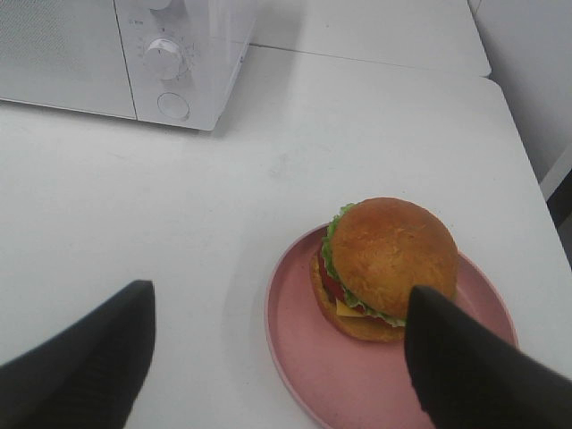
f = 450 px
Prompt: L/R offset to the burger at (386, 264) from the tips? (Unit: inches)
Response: 3.0 inches right

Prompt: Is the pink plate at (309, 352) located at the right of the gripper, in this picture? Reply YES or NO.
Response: YES

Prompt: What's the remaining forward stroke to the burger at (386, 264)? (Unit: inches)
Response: approximately 7.0 inches

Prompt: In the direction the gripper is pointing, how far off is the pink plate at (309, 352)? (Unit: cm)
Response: approximately 18.9 centimeters

